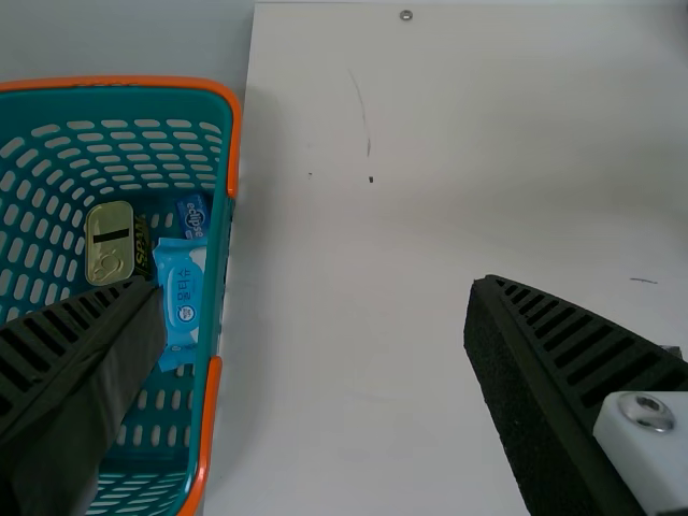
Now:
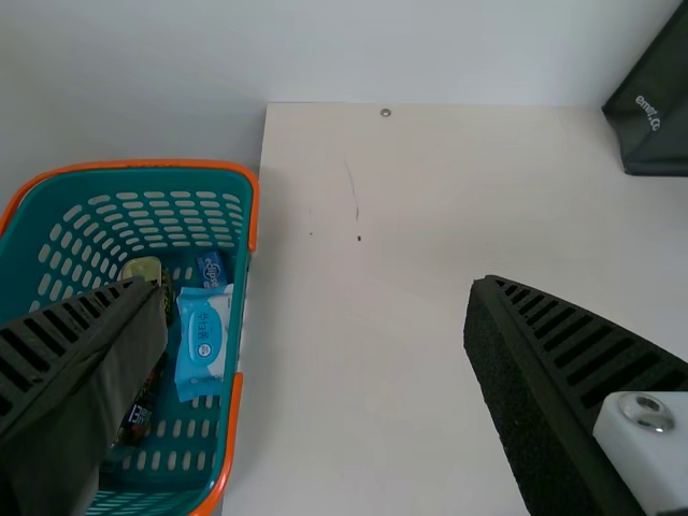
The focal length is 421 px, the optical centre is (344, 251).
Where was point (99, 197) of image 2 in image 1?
[45, 127]
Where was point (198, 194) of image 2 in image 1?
[169, 122]
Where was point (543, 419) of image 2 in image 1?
on the gripper
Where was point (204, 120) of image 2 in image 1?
[177, 30]
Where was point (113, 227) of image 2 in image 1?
[71, 165]
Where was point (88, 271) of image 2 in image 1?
[43, 219]
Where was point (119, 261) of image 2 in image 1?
[85, 207]
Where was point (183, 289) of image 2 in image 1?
[160, 240]
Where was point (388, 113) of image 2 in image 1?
[410, 16]
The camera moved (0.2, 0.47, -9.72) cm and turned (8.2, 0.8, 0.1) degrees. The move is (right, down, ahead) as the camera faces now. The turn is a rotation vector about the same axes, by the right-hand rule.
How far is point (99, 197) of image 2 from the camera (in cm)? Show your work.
Match in image 1: (45, 127)
Lens distortion: small
With the camera's turn undone = (45, 127) rotated by (-8.2, -0.8, -0.1) degrees = (45, 190)
Shift in x = 45 - 99 = -54 px
Pixels from centre = 45 - 344 = -299 px
Depth = (focal length · move right - pixels from centre · move ahead) / shift = (421 · 0.2 - (-299) · (-9.72)) / (-54) = (84.2 - 2906.28) / (-54) = -2822.08 / (-54) = 52.3 cm
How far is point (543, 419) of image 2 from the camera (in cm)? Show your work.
Match in image 1: it moves with the camera, so can't triangulate
Estimated depth ≈ 7.2 cm
